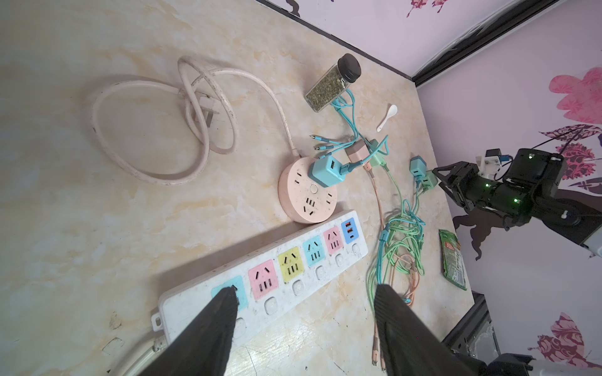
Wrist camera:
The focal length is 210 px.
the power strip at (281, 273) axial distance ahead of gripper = 13.0 centimetres
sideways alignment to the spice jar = right: 6.9 centimetres
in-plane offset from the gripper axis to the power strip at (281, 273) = left: 2.8 centimetres, then down: 13.5 centimetres
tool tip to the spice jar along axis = 31.6 centimetres
